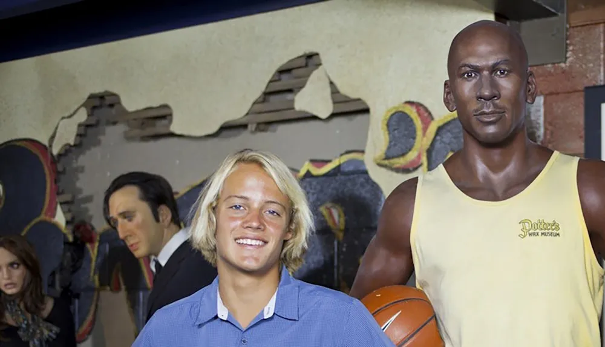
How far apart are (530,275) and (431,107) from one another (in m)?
1.14

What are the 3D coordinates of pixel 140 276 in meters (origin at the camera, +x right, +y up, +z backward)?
(-0.75, -0.48, -3.78)

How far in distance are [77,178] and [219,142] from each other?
0.93 meters

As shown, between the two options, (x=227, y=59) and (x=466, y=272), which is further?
(x=227, y=59)

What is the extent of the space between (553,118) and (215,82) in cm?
145

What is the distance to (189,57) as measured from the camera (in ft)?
11.8

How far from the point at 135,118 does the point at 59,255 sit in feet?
2.70

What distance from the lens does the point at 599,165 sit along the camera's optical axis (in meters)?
1.96

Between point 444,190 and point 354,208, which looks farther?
point 354,208

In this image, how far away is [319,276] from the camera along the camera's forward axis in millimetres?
3225

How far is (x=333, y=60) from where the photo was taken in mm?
3182

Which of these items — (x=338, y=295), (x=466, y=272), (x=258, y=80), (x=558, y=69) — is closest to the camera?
(x=338, y=295)

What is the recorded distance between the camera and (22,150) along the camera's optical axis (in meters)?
4.22

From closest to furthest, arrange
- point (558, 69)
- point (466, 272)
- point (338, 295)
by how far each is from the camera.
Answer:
point (338, 295) < point (466, 272) < point (558, 69)

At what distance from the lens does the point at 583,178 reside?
1.95 m

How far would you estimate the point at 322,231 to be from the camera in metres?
3.22

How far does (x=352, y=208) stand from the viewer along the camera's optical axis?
3.14 m

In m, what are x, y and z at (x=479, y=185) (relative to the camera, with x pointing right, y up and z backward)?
(0.44, -0.03, -2.03)

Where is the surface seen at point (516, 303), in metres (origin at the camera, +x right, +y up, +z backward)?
(0.50, -0.30, -1.89)

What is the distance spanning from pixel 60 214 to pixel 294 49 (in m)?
1.57

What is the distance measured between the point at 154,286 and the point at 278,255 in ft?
4.41

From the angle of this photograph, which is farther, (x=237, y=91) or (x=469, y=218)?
(x=237, y=91)

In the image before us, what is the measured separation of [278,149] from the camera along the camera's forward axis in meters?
3.37
